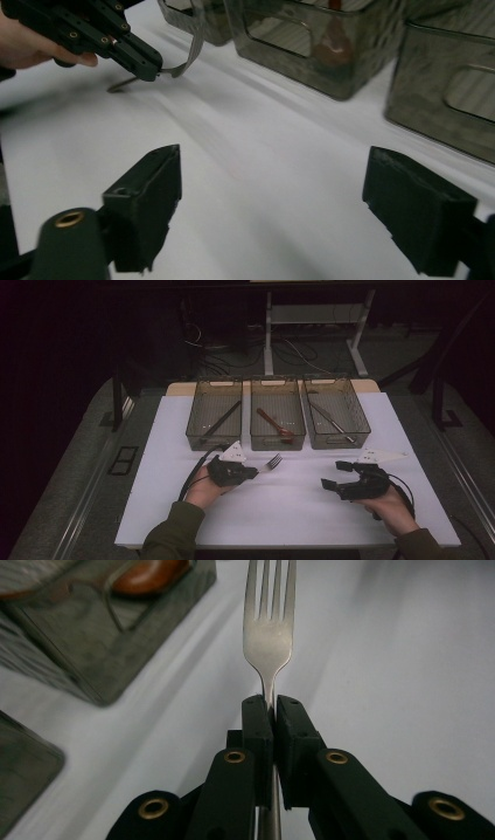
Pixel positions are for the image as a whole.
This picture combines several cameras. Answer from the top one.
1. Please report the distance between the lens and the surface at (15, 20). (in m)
I'd estimate 0.212 m.
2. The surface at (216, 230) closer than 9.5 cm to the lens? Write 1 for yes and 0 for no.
0
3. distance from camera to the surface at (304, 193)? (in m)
Depth: 0.172 m.
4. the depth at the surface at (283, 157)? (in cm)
It's 19.4 cm away.
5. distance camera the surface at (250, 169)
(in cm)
It's roughly 19.2 cm from the lens.
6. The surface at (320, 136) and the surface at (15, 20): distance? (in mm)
Straight line: 270 mm.
